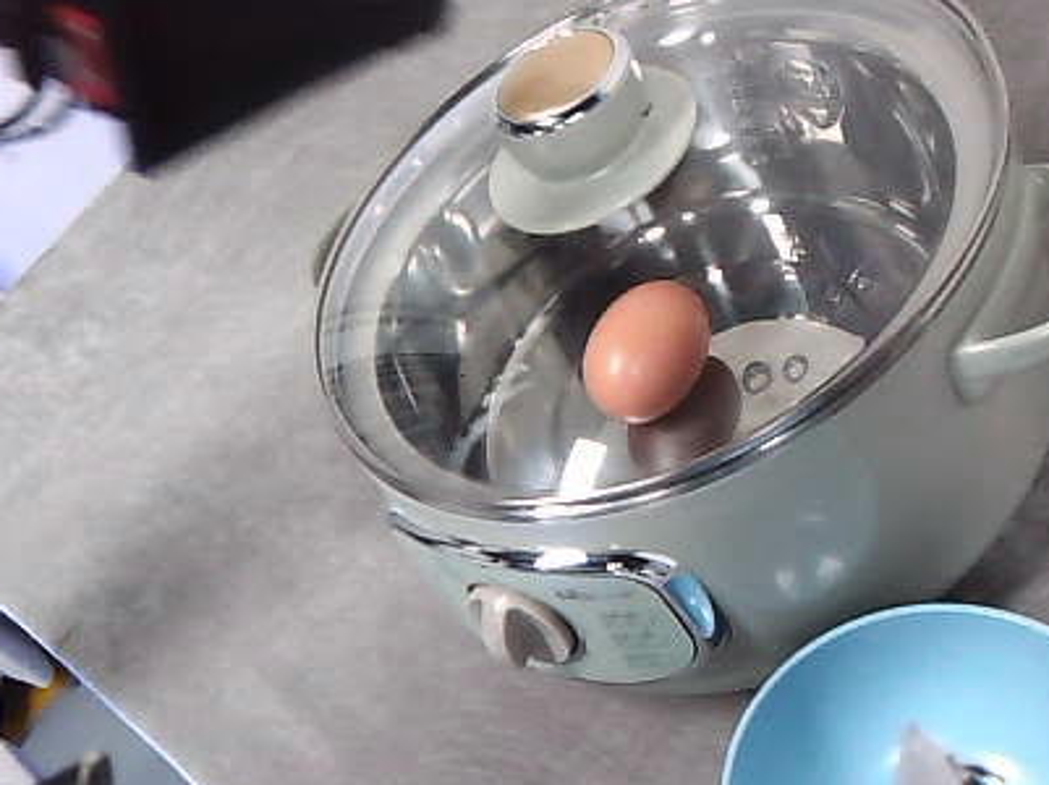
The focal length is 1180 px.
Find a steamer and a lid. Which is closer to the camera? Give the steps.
Steamer: pixel (843, 524), depth ≈ 34.6 cm
Lid: pixel (817, 147), depth ≈ 42.4 cm
Compare the depths: 34.6 < 42.4
Closer to the camera: steamer
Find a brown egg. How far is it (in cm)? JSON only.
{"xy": [647, 351], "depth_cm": 42.9}
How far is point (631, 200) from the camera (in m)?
0.36
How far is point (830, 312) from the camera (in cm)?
46.3
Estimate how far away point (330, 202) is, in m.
0.74
